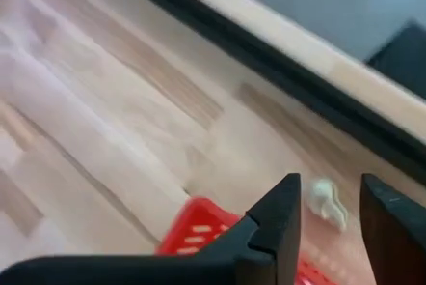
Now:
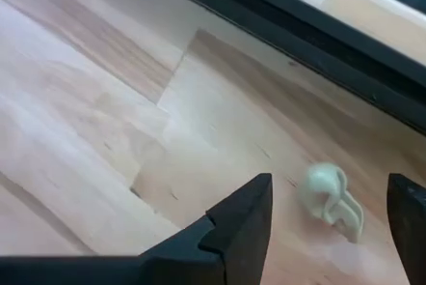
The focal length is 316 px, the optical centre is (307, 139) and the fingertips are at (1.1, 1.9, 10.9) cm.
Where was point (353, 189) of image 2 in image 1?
[341, 197]
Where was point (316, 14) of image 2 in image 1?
[322, 82]
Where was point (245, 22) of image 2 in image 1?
[275, 80]
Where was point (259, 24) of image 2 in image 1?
[286, 85]
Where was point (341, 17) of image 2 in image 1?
[339, 85]
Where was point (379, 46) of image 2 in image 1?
[361, 106]
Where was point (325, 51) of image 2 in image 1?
[327, 107]
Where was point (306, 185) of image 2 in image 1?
[309, 192]
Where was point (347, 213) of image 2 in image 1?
[336, 212]
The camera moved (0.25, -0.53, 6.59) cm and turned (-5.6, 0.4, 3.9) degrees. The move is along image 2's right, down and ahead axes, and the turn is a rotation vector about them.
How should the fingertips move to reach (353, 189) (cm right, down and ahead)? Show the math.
Match in image 1: (341, 197)
Lens distortion: small
Corrected for the turn = (341, 197) rotated by (5.6, -0.4, -3.9) degrees = (341, 163)
Parallax in y = 163 - 189 = -26 px
Pixels from centre = 163 - 139 = 24 px
Depth = (focal length * move down - pixels from centre * move ahead) / parallax = (316 * (-0.53) - 24 * 6.59) / (-26) = (-167.48 - 158.16) / (-26) = -325.64 / (-26) = 12.5 cm
Right of the camera = (x - centre x) * depth / focal length = (353 - 307) * 12.5 / 316 = 1.8 cm
Down from the camera = (y - centre y) * depth / focal length = (189 - 139) * 12.5 / 316 = 2.0 cm
Offset = (right, down, depth) - fingertips = (1.8, 2.0, 12.5) - (1.1, 1.9, 10.9) = (0.7, 0.1, 1.6) cm
Is that point where the fingertips would close? maybe
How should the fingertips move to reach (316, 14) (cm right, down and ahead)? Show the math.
Match in image 1: (322, 82)
Lens distortion: small
Corrected for the turn = (322, 82) rotated by (5.6, -0.4, -3.9) degrees = (315, 49)
Parallax in y = 49 - 14 = 35 px
Pixels from centre = 49 - 139 = -90 px
Depth = (focal length * move down - pixels from centre * move ahead) / parallax = (316 * (-0.53) - (-90) * 6.59) / 35 = (-167.48 - (-593.1)) / 35 = 425.62 / 35 = 12.2 cm
Right of the camera = (x - centre x) * depth / focal length = (316 - 307) * 12.2 / 316 = 0.3 cm
Down from the camera = (y - centre y) * depth / focal length = (14 - 139) * 12.2 / 316 = -4.8 cm
Offset = (right, down, depth) - fingertips = (0.3, -4.8, 12.2) - (1.1, 1.9, 10.9) = (-0.8, -6.7, 1.3) cm
Is that point where the fingertips would close? no
